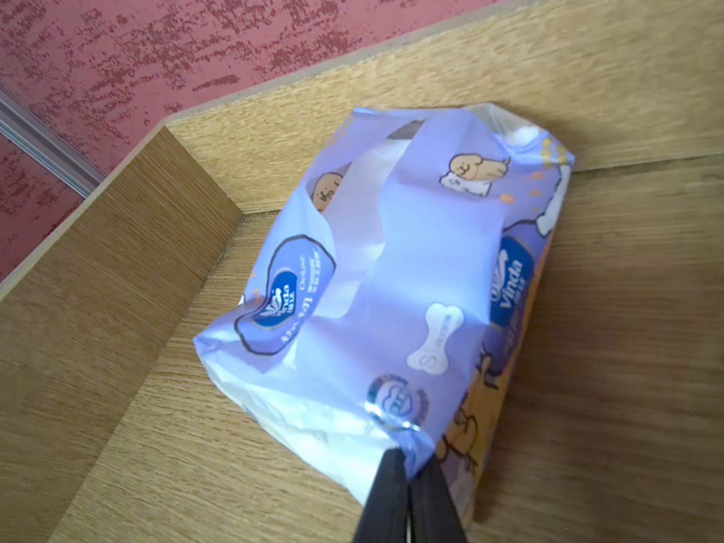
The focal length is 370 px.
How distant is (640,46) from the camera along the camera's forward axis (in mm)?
123

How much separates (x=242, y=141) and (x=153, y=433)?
6.32 inches

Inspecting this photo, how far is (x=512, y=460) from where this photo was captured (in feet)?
0.39

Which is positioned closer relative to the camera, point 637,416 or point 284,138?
point 637,416

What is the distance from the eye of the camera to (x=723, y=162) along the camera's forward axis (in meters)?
0.14

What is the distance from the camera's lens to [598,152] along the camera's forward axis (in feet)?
0.52

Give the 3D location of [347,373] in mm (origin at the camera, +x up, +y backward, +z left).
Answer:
(-25, -98, 3)

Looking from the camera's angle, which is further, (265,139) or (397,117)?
(265,139)

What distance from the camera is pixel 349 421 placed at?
93 mm

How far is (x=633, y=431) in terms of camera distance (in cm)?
10.7

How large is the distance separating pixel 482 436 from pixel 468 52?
0.452 ft

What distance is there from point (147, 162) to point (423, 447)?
9.30 inches

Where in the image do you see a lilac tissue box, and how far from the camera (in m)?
[398,290], 0.110 m

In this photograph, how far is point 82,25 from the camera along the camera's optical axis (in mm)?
369

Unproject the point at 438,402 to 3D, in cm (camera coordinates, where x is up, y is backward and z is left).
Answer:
(-3.0, -8.9, -1.9)

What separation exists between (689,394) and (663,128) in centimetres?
10.3

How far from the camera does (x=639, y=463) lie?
0.334 ft
